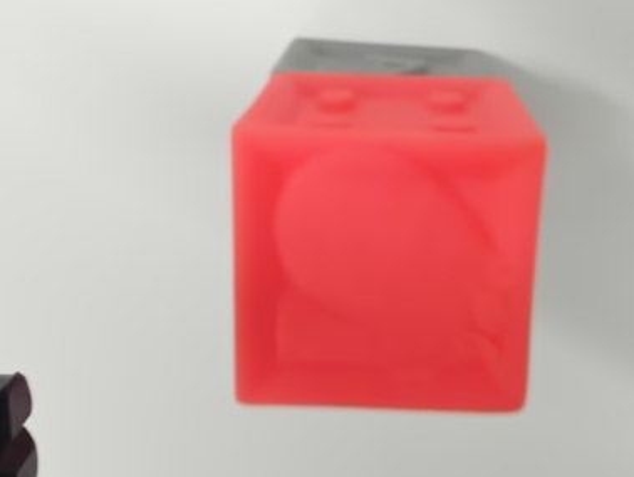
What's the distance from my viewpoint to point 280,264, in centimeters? Approx. 15.4 cm
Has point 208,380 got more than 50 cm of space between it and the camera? No
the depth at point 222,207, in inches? Approx. 10.5 in
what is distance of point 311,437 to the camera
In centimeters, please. Approx. 29.1 cm
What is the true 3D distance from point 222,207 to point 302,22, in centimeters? Approx. 6.2 cm
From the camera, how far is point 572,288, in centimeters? Approx. 26.5 cm
